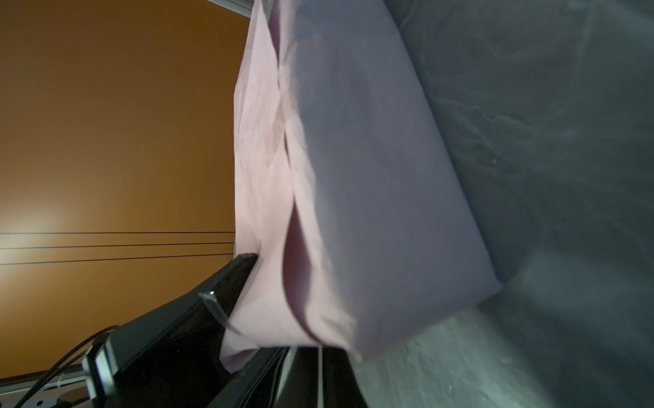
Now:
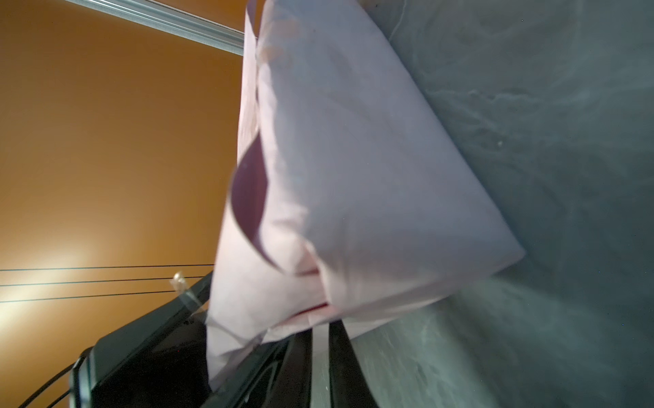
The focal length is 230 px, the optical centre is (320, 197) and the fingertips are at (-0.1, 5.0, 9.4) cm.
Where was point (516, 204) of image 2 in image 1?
[501, 218]
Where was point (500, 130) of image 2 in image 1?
[496, 150]
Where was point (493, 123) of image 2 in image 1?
[490, 141]
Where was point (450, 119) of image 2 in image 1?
[451, 129]
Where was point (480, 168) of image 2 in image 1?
[473, 182]
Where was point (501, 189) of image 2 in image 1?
[490, 202]
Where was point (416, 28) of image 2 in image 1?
[427, 26]
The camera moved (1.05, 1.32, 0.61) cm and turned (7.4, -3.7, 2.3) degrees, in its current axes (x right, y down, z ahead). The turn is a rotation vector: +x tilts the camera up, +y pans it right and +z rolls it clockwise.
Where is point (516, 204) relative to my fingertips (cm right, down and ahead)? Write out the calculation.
In image 1: (501, 218)
Lens distortion: small
With the camera's turn undone = (501, 218) rotated by (-7.4, 3.7, -2.3) degrees = (532, 242)
Disparity in y = 242 − 204 = 38 px
Pixels from centre = 242 − 197 = 45 px
Depth = (focal length × move down − pixels from centre × move ahead) / disparity = (230 × 1.32 − 45 × 0.61) / 38 = (303.6 − 27.45) / 38 = 276.15 / 38 = 7.3 cm
Right of the camera = (x − centre x) × depth / focal length = (516 − 320) × 7.3 / 230 = 6.2 cm
Down from the camera = (y − centre y) × depth / focal length = (204 − 197) × 7.3 / 230 = 0.2 cm
Offset = (right, down, depth) − fingertips = (6.2, 0.2, 7.3) − (-0.1, 5.0, 9.4) = (6.3, -4.8, -2.1) cm
Between the fingers? no
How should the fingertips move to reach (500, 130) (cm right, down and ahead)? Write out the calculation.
In image 1: (496, 150)
Lens distortion: small
With the camera's turn undone = (496, 150) rotated by (-7.4, 3.7, -2.3) degrees = (515, 171)
Disparity in y = 171 − 130 = 41 px
Pixels from centre = 171 − 197 = -26 px
Depth = (focal length × move down − pixels from centre × move ahead) / disparity = (230 × 1.32 − (-26) × 0.61) / 41 = (303.6 − (-15.86)) / 41 = 319.46 / 41 = 7.8 cm
Right of the camera ≈ 6.2 cm
Down from the camera ≈ -2.1 cm
Offset = (right, down, depth) − fingertips = (6.2, -2.1, 7.8) − (-0.1, 5.0, 9.4) = (6.3, -7.1, -1.6) cm
Between the fingers? no
